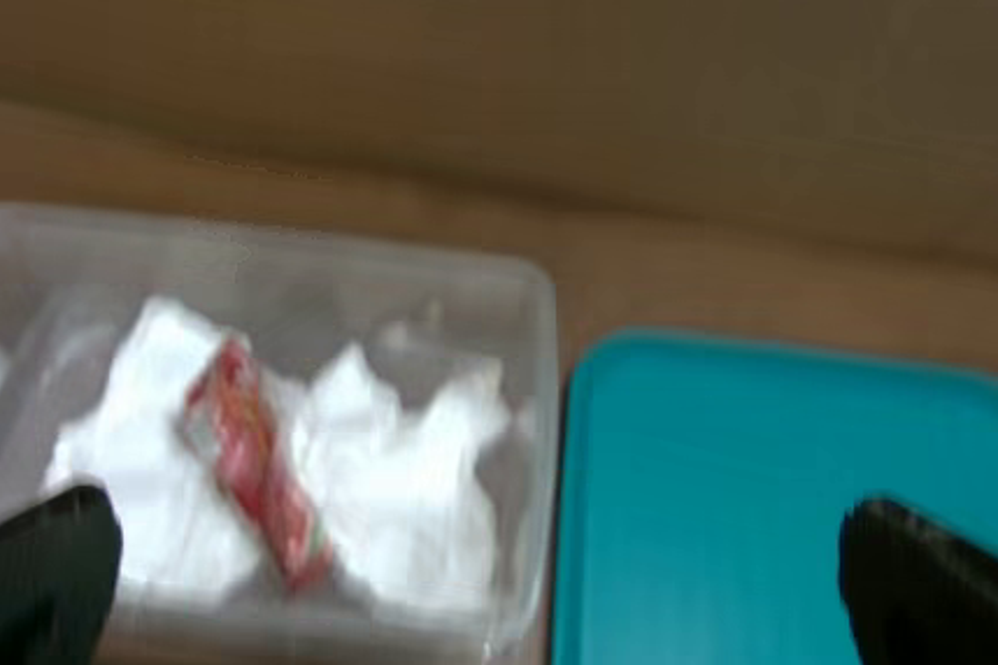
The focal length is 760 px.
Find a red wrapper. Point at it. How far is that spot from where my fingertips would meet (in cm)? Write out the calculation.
Where the fingertips would meet: at (476, 525), depth ≈ 9.5 cm
Red wrapper: at (231, 433), depth ≈ 41.6 cm
Forward = object depth − fingertip depth = 41.6 − 9.5 = 32.1 cm
Right of the fingertips ≈ -13.8 cm
Down from the fingertips ≈ 6.3 cm
Total distance = √(forward² + right² + down²) = √(32.1² + (-13.8)² + 6.3²) = 35.5 cm
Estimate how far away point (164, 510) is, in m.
0.404
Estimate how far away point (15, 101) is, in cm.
58.0
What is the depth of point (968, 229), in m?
0.526
